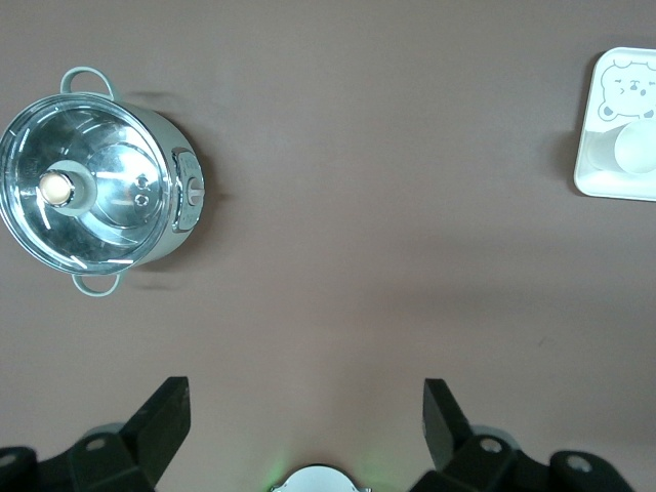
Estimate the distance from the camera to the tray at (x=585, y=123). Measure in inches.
24.2
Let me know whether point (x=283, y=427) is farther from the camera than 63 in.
no
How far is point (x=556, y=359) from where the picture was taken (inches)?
27.0
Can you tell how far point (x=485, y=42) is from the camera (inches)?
23.7
